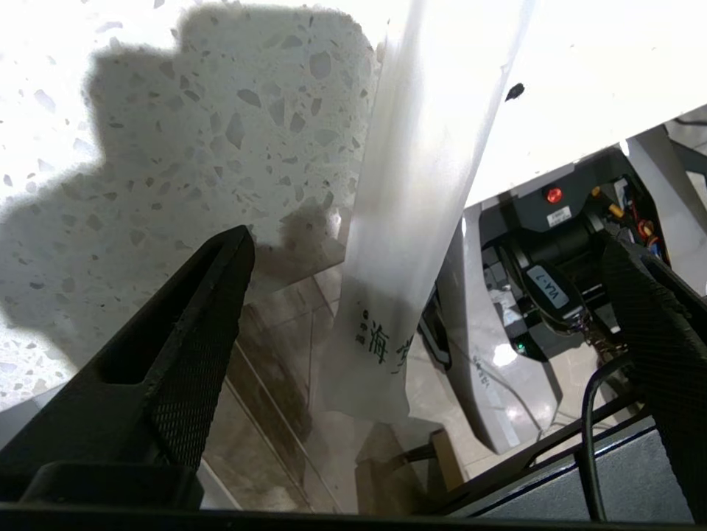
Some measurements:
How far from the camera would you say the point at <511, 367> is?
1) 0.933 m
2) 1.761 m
1)
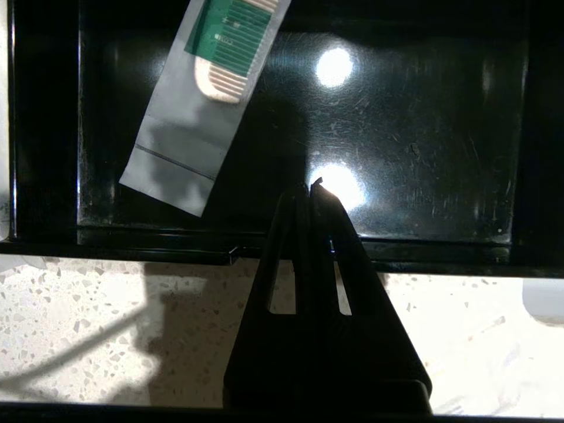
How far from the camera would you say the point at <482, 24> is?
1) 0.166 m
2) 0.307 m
1)
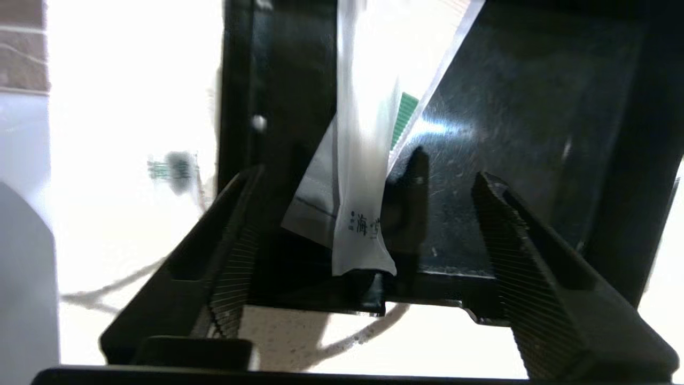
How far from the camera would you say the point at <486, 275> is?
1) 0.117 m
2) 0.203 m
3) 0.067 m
2)
